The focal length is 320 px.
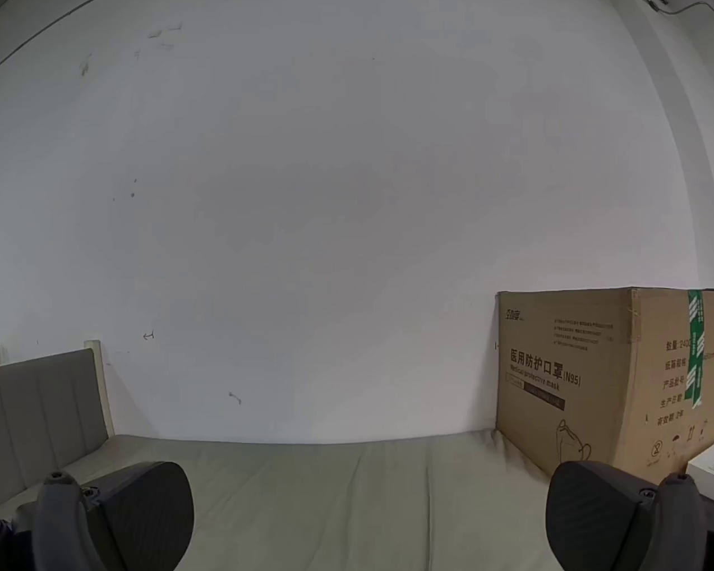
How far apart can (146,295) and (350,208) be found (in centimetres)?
80.0

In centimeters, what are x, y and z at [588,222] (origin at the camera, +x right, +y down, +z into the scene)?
(94.0, -28.3, 107.2)

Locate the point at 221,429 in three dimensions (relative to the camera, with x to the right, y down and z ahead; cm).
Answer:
(-48.9, 50.1, 98.7)

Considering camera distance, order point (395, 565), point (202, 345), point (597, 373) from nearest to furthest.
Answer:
1. point (395, 565)
2. point (597, 373)
3. point (202, 345)

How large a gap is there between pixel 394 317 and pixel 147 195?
1.025 m

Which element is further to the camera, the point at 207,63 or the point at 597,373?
the point at 207,63

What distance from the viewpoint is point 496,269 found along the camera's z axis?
1.053 metres

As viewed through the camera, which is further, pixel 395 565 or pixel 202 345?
pixel 202 345

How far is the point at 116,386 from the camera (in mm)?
981

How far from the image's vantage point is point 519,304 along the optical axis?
2.969 feet

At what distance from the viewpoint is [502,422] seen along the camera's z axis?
971 mm

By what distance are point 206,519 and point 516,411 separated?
935mm

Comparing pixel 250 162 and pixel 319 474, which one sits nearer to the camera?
pixel 319 474

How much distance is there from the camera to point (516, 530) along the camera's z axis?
0.455m

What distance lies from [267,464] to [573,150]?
1652 millimetres

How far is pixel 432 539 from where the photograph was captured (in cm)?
47.5

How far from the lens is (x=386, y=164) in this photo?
105.7cm

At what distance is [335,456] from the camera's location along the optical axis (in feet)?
2.882

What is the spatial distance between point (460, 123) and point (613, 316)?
89.3 cm

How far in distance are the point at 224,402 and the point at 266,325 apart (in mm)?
319

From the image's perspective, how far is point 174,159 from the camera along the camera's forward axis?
103.4cm

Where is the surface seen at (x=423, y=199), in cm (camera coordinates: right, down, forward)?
(22.4, -29.7, 105.5)

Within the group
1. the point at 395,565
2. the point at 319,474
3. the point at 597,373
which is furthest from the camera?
the point at 319,474
